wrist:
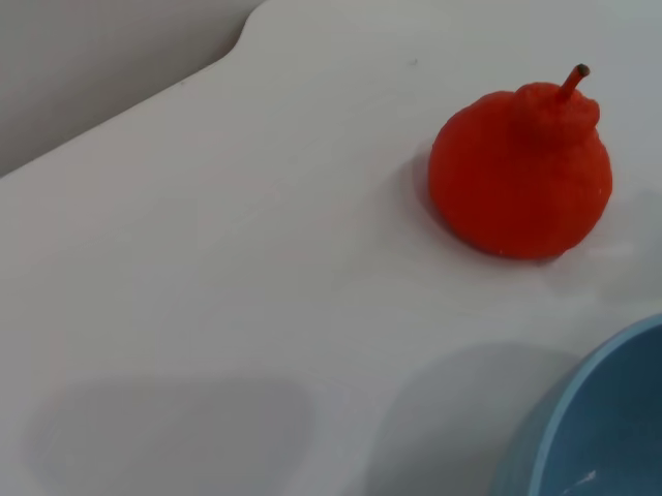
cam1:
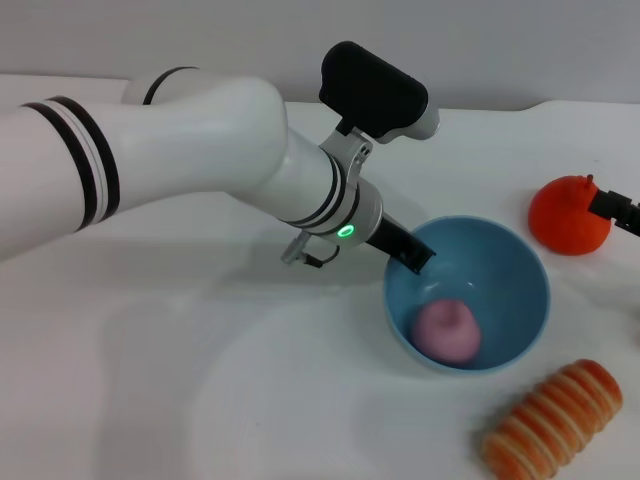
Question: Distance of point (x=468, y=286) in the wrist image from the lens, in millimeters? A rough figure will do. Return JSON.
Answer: {"value_mm": 292}

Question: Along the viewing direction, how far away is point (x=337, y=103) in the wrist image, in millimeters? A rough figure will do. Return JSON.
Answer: {"value_mm": 355}

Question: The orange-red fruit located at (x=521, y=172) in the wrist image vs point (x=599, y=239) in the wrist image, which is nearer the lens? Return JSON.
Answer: {"value": "orange-red fruit located at (x=521, y=172) in the wrist image"}

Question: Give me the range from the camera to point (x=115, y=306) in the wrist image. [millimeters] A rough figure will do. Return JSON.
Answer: {"value_mm": 268}

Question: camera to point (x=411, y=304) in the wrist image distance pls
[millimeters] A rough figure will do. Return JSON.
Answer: {"value_mm": 283}

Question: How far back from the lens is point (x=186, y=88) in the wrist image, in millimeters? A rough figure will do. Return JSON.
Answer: {"value_mm": 350}

